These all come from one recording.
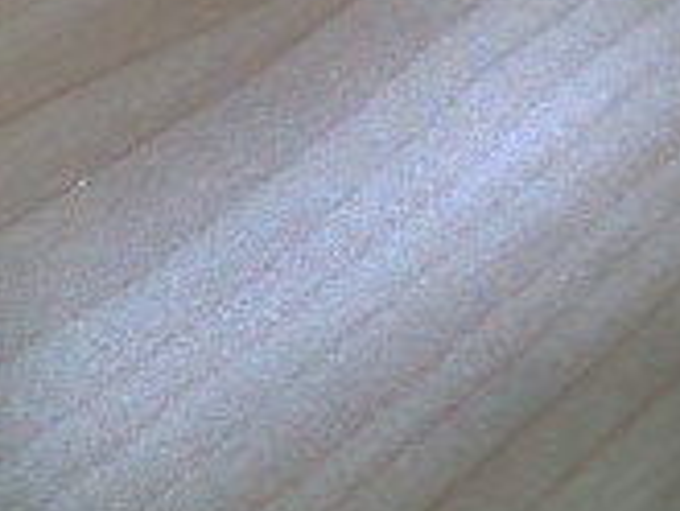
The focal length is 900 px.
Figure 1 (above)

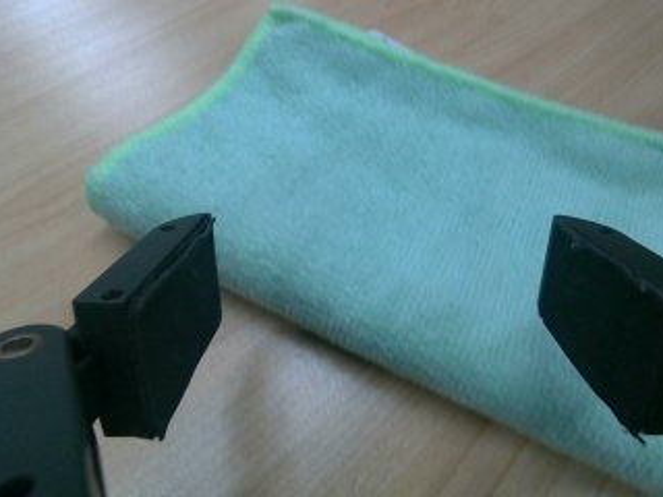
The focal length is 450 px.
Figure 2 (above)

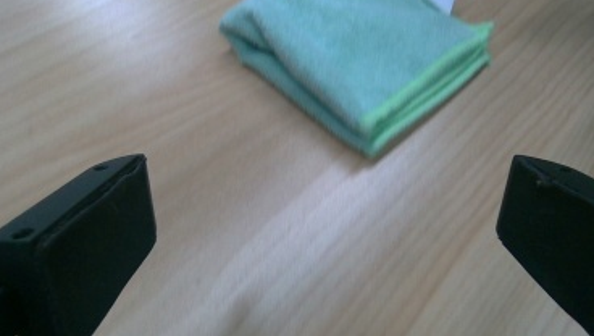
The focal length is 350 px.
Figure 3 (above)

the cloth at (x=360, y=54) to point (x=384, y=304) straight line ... 5.4 in.
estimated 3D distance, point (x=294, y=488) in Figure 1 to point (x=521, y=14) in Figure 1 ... 2.6 in.
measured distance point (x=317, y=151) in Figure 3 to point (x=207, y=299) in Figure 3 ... 3.5 in.
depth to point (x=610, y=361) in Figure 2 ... 3.1 in.
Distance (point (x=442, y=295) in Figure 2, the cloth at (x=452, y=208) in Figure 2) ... 1.3 in.
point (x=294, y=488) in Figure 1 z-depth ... 3.7 in.
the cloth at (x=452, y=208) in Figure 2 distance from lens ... 5.9 in.
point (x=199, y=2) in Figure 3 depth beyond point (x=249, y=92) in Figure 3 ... 1.8 in.
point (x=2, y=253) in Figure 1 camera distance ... 3.9 in.
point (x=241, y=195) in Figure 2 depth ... 5.9 in.
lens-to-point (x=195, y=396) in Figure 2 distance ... 5.0 in.
